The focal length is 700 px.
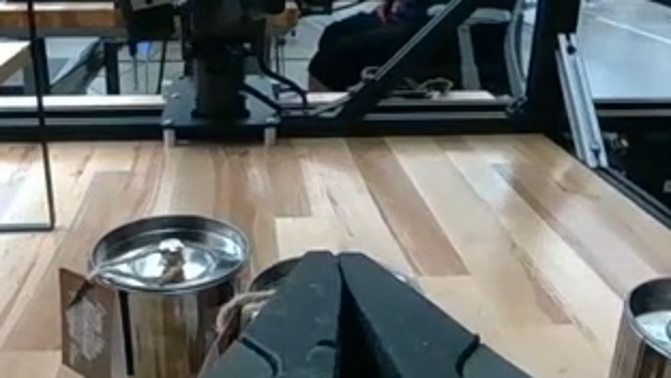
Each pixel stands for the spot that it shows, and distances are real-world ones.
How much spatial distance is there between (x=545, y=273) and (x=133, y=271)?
12.71 inches

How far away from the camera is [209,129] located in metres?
0.723

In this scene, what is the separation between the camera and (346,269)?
0.099 meters

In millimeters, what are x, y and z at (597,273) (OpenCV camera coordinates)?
(188, 61, 520)

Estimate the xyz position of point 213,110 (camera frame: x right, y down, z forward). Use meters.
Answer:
(-0.130, -0.083, 0.724)

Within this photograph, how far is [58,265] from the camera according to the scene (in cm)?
49.1

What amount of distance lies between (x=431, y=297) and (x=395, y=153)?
264mm

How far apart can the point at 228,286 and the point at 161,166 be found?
39.1 cm

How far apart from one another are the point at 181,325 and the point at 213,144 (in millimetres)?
448

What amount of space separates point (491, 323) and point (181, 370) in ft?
0.739

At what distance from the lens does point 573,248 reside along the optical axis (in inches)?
21.90

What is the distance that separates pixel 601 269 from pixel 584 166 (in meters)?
0.205

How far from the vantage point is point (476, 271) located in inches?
20.19

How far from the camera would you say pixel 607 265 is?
0.534 m

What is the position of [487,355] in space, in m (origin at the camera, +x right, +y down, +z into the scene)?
(0.016, 0.017, 0.073)

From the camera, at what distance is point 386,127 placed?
77.8 centimetres

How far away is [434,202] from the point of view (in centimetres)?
61.9

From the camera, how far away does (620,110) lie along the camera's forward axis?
793 millimetres
